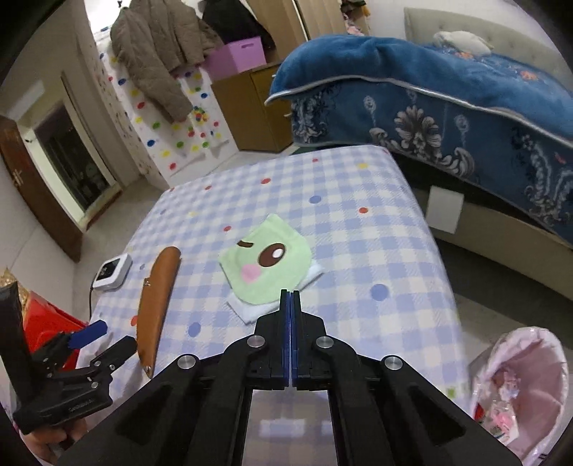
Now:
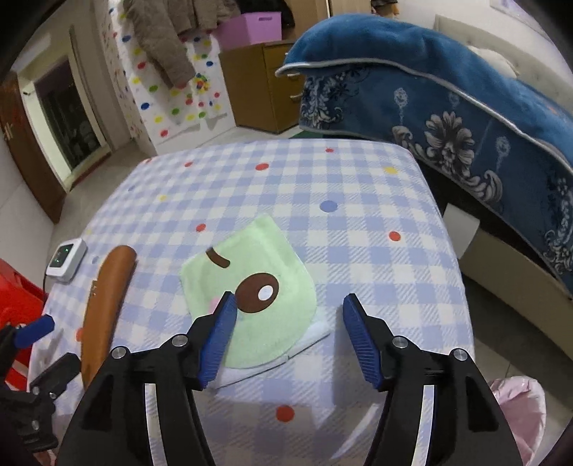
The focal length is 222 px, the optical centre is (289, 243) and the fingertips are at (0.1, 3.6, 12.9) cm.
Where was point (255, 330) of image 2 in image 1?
[273, 277]
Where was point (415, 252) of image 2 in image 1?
[380, 218]
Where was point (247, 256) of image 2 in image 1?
[264, 238]
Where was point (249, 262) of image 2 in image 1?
[266, 240]
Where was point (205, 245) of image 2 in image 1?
[232, 239]
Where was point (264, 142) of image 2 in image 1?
[265, 162]
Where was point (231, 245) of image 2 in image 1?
[253, 234]
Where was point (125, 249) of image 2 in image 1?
[172, 249]
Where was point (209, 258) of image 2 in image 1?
[237, 243]
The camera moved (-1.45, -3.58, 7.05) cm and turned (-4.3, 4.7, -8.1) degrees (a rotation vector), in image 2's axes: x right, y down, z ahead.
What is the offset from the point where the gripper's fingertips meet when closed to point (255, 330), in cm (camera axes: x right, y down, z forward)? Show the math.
Match in image 1: (273, 277)
Lens distortion: small
Corrected for the turn = (273, 277) rotated by (4.3, -4.7, 8.1) degrees = (251, 257)
Parallax in y = 257 − 330 = -73 px
Pixels from centre = 257 − 243 = 14 px
Depth = (focal length × move down − pixels from centre × move ahead) ÷ parallax = (222 × (-3.58) − 14 × 7.05) ÷ (-73) = (-794.76 − 98.7) ÷ (-73) = -893.46 ÷ (-73) = 12.2 cm
Right of the camera ≈ -2.0 cm
Down from the camera ≈ 5.1 cm
From the fingertips = (right, down, depth) − fingertips = (-2.0, 5.1, 12.2) − (0.1, 3.6, 12.9) = (-2.1, 1.5, -0.7) cm
Is that point where the fingertips would close? maybe
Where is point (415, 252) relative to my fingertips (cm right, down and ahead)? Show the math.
Match in image 1: (380, 218)
Lens distortion: too large to triangulate
Estimated depth ≈ 14.3 cm
Right of the camera ≈ 9.2 cm
Down from the camera ≈ 0.7 cm
From the fingertips = (right, down, depth) − fingertips = (9.2, 0.7, 14.3) − (0.1, 3.6, 12.9) = (9.1, -2.9, 1.4) cm
Is that point where the fingertips would close? no
